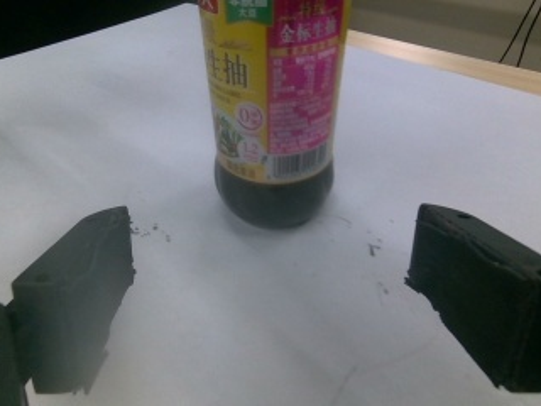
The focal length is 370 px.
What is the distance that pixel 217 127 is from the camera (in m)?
0.17

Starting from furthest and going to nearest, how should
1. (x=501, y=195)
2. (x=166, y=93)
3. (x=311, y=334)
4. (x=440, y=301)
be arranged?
(x=166, y=93), (x=501, y=195), (x=311, y=334), (x=440, y=301)

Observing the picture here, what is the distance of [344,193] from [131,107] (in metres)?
0.20

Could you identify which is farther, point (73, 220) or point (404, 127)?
point (404, 127)

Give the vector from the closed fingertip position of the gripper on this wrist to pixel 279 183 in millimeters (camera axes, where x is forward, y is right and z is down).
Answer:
(62, 5, -16)

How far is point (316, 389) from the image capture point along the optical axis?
0.14m

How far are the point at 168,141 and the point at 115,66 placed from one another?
0.17 metres

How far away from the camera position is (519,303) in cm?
7.1

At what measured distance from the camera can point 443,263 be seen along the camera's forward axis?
88mm

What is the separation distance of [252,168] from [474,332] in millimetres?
112

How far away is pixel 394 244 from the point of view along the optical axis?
194mm

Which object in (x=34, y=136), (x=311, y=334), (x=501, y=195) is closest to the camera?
(x=311, y=334)

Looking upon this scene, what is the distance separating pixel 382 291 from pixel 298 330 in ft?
0.14

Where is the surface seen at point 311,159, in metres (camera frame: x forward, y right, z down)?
(0.172, 0.019, -0.020)

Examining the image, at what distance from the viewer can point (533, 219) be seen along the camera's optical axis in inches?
8.16

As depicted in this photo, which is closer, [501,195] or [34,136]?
[501,195]

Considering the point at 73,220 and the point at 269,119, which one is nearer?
the point at 269,119

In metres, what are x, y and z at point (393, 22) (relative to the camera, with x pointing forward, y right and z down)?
(1.369, 0.440, -0.653)

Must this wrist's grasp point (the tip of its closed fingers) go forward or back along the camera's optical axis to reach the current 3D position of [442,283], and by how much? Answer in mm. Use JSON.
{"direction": "back", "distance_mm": 23}

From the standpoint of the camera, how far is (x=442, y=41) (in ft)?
4.33

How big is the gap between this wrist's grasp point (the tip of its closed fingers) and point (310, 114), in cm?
6.3

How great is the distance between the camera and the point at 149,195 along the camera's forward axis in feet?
0.73

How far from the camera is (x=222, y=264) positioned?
0.18 metres

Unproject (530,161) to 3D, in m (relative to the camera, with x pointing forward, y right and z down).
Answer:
(0.245, 0.162, -0.026)

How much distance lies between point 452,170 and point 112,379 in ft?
0.72

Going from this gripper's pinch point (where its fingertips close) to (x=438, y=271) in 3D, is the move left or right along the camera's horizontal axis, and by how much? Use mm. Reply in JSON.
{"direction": "right", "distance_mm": 41}

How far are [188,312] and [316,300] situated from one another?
58 mm
